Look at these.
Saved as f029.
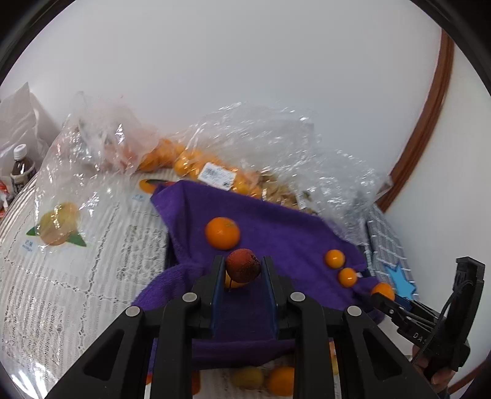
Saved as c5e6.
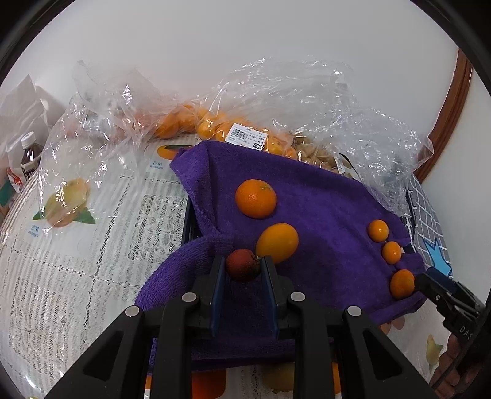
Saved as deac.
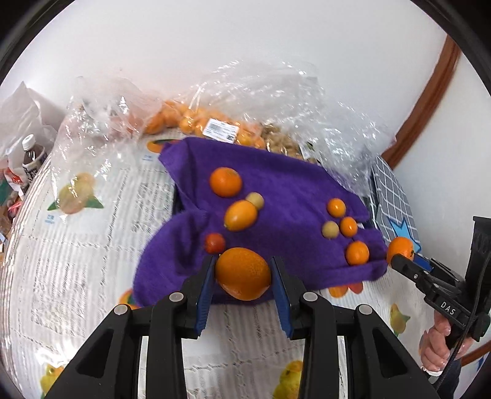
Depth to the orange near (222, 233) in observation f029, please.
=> The camera is 21.2 cm from the orange near (222, 233) in observation f029.
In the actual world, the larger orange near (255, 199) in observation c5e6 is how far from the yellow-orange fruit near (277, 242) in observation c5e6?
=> About 4.9 cm, straight-line.
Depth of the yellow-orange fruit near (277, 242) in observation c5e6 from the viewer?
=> Estimated at 14.8 cm.
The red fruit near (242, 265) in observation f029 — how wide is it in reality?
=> Around 2.1 cm across.
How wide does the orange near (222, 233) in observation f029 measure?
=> 4.1 cm wide.
